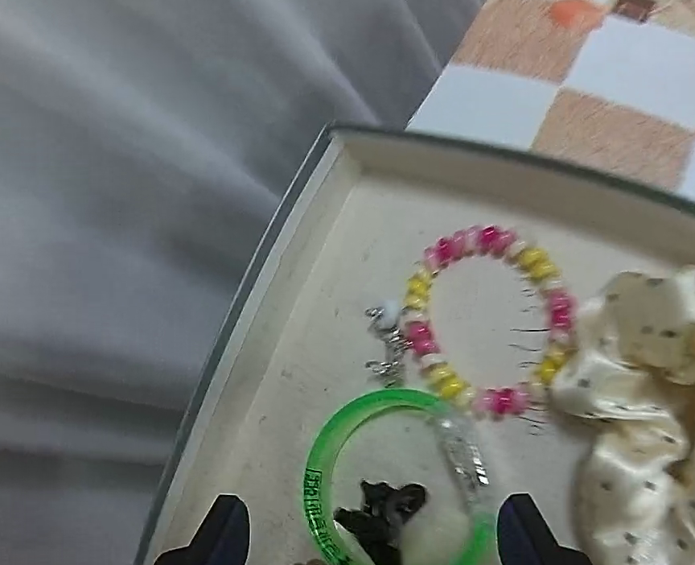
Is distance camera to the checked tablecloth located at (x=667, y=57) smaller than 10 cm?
no
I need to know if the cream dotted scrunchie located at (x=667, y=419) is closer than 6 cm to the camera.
no
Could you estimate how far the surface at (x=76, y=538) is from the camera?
The surface at (x=76, y=538) sits about 49.7 cm away.
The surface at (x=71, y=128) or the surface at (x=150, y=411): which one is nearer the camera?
The surface at (x=71, y=128) is closer to the camera.
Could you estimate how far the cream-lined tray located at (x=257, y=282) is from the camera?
21.0 cm from the camera.
